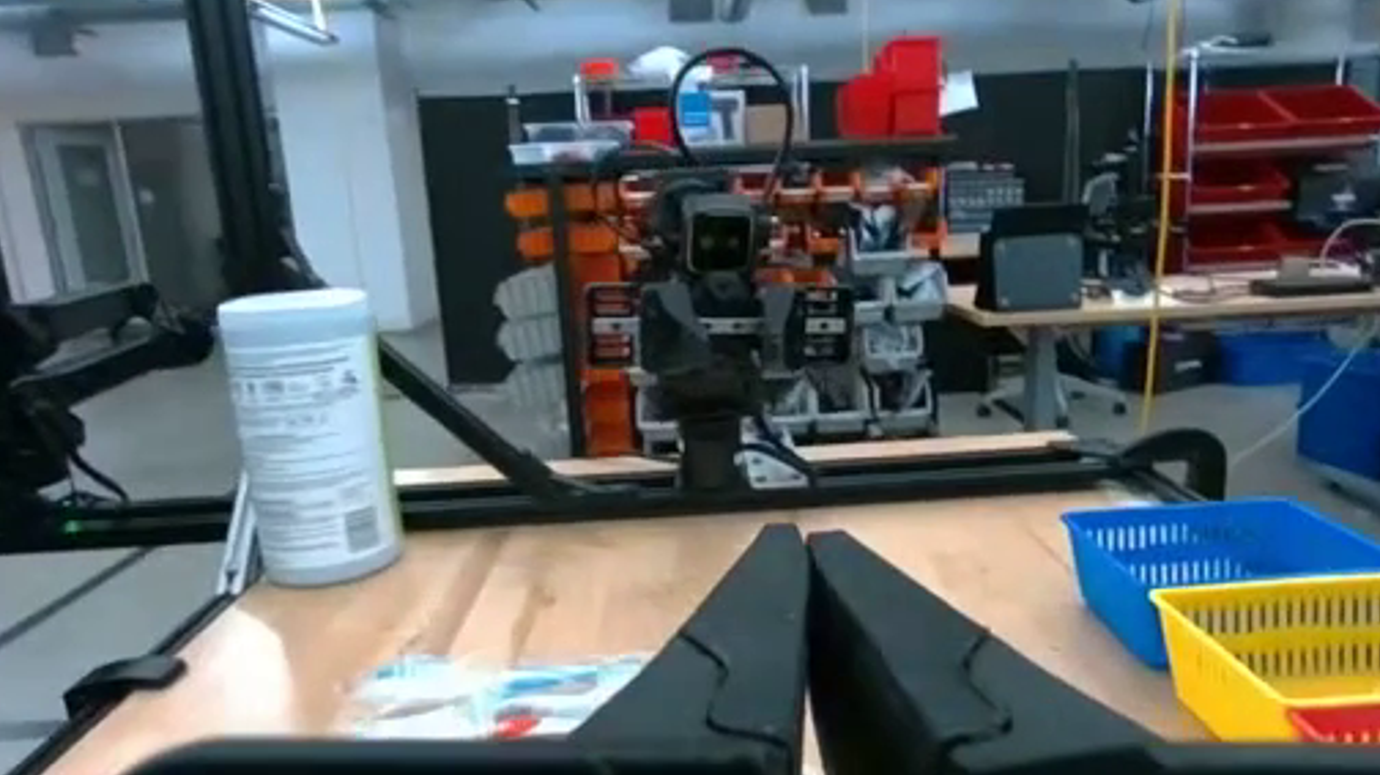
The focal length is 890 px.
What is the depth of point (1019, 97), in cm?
425.4
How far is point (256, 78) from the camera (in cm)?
68.1
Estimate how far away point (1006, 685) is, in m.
0.065
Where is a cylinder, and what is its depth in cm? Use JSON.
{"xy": [297, 335], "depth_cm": 61.4}
